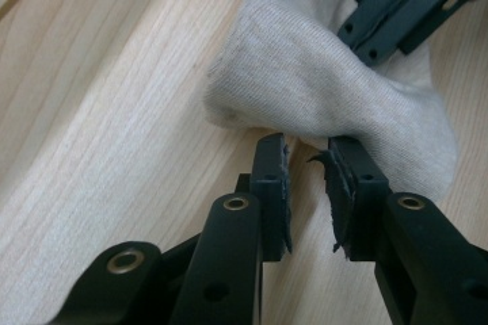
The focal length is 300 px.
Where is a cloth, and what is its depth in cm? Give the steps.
Pixel: (293, 84)
Edges: (228, 41), (449, 124)
Span in pixels = √((449 − 228)² + (124 − 41)²) = 236 px
Real span ≈ 8.0 cm
Depth = focal length × real span ÷ span in pixels = 300 × 8.0 ÷ 236 = 10.2 cm
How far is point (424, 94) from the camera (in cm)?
10.3
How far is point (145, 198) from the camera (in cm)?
11.1
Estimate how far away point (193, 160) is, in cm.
11.6
